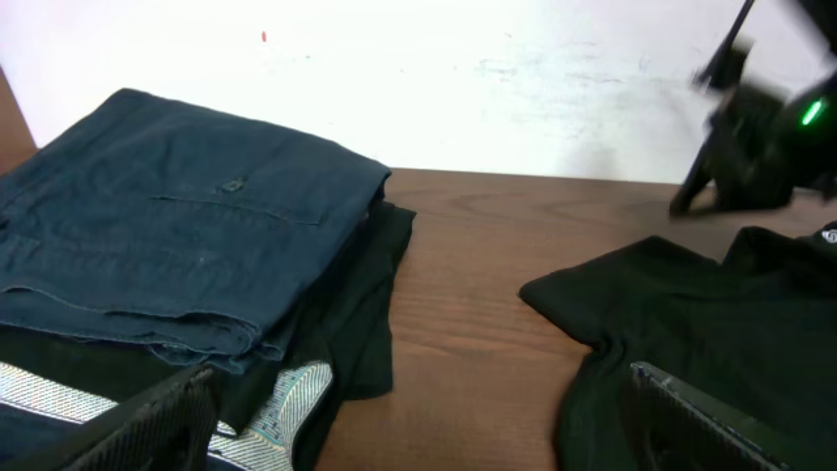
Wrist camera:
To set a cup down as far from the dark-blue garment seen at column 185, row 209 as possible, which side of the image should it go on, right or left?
right
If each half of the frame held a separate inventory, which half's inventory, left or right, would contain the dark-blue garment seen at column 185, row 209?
left
